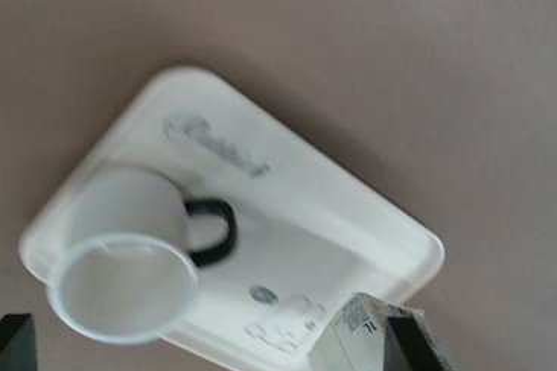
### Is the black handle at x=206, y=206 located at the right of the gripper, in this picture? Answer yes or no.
No.

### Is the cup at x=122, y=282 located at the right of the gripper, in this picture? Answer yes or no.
No.

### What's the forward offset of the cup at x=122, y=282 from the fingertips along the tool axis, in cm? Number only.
26.8

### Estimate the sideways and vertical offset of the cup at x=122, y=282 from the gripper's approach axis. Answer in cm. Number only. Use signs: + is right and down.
(-8.3, 7.8)

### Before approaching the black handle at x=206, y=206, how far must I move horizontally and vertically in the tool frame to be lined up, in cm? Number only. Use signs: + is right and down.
(-2.2, 2.6)

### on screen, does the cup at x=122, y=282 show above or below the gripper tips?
Above.

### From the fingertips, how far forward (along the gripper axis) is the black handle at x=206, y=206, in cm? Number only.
29.2

